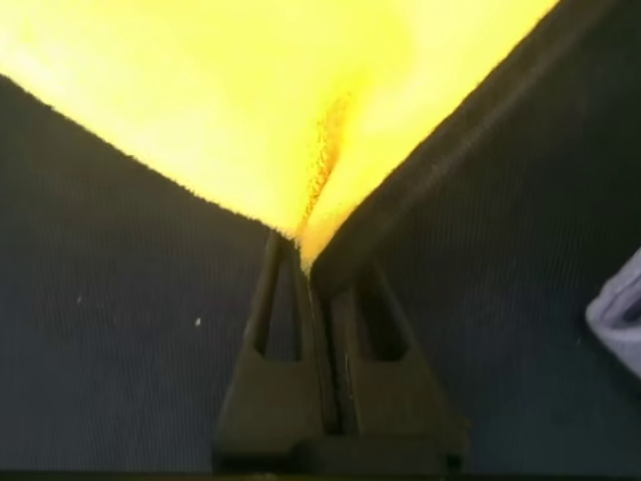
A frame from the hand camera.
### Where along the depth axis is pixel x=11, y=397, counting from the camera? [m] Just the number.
0.165

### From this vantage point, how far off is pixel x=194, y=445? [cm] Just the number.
17.6

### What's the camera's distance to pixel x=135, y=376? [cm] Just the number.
16.5

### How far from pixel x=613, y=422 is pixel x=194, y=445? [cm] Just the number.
17.5

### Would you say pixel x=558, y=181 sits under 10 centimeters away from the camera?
no

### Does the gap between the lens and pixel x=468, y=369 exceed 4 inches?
yes

